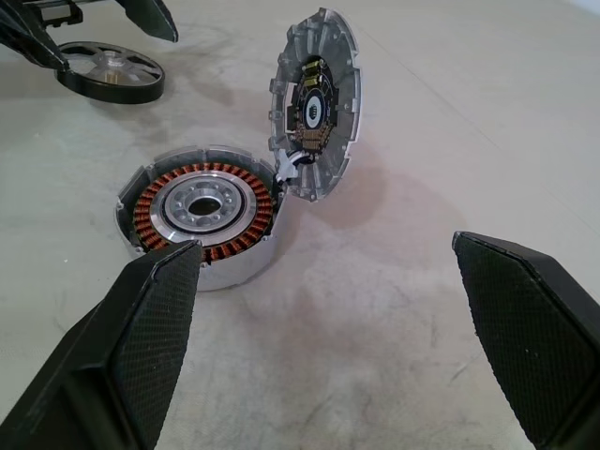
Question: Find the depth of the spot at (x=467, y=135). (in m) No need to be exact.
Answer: Approximately 0.32m.

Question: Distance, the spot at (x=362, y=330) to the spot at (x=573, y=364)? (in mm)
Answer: It comes to 141mm.

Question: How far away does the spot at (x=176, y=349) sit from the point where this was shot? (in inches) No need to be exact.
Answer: That's 3in.

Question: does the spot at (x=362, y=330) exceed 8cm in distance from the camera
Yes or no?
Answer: Yes.

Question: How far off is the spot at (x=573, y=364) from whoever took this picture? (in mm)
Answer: Approximately 60mm.

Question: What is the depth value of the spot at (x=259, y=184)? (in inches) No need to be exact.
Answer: Estimated at 9in.

